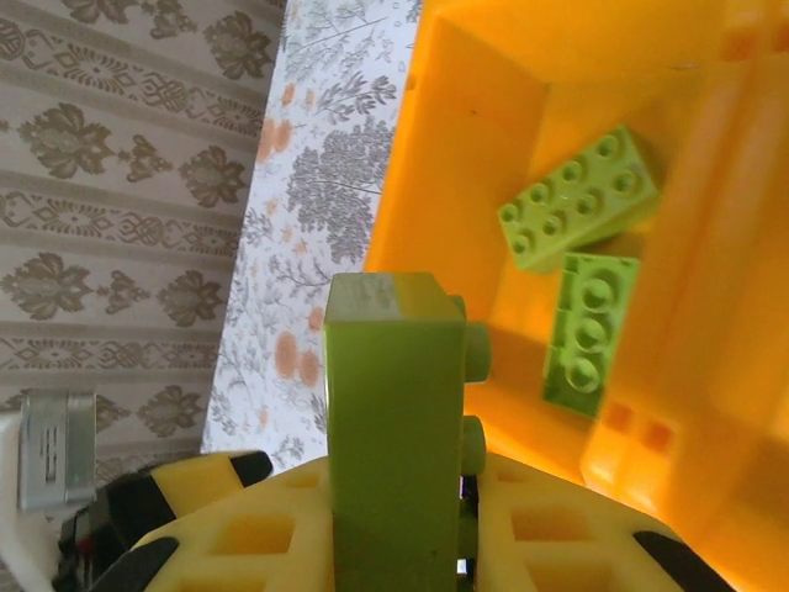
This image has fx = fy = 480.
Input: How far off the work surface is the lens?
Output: 0.198 m.
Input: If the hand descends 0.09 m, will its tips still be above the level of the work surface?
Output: Yes.
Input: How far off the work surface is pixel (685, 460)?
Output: 0.075 m.
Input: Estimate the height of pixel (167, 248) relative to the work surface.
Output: 0.052 m.
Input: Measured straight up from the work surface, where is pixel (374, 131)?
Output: 0.000 m.
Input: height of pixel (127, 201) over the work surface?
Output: 0.097 m.
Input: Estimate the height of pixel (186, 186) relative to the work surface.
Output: 0.044 m.
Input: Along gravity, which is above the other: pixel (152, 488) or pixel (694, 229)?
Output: Pixel (152, 488).
